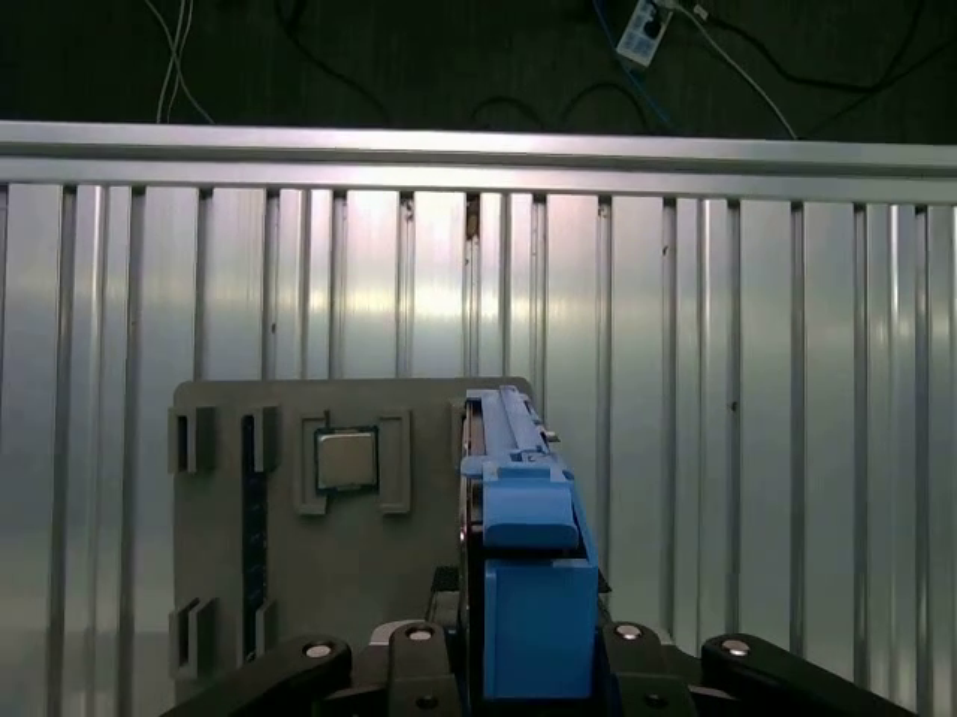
Is the processor chip @ (347, 459) positioned on the right or on the left of the disk @ (524, 568), as seen in the image?
Answer:
left
Look at the disk @ (524, 568). Is the fixture plate @ (391, 599) closer to the camera than that, or farther?
Answer:
farther
Which way does the processor chip @ (347, 459) have to go in the picture to reach the fixture plate @ (391, 599)? Up or down?
Answer:
down
Looking at this image, is the processor chip @ (347, 459) too wide for a gripper whose fingers open to 0.08 m? Write 1 for yes and 0 for no.
Answer:
0
would the processor chip @ (347, 459) travel farther from the camera or closer to it on its way to the disk @ (524, 568)?
Answer:
closer
